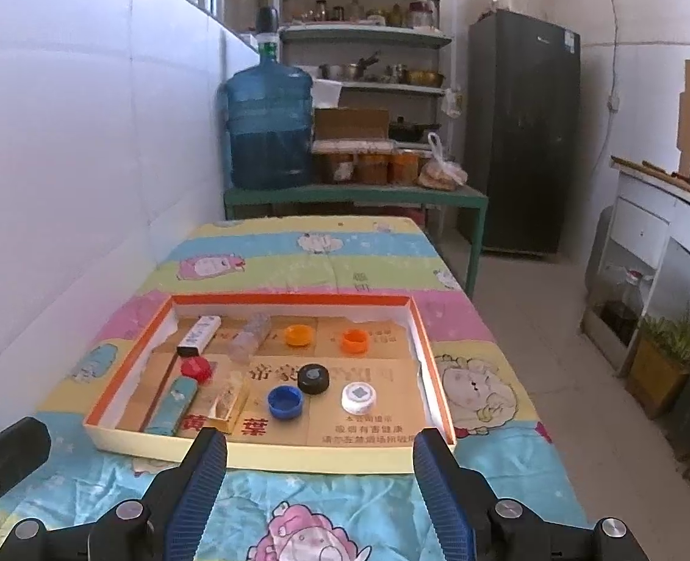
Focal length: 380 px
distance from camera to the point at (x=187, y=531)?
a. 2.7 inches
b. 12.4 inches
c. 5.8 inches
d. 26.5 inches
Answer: a
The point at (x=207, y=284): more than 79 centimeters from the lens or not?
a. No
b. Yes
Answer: a
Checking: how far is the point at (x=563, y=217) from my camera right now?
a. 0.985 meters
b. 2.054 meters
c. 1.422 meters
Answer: b
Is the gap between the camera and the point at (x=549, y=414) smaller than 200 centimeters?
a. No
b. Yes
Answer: b
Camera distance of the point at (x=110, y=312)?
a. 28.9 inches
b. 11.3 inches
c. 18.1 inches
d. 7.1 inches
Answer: c
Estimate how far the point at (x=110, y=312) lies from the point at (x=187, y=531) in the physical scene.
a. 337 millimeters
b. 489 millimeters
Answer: b
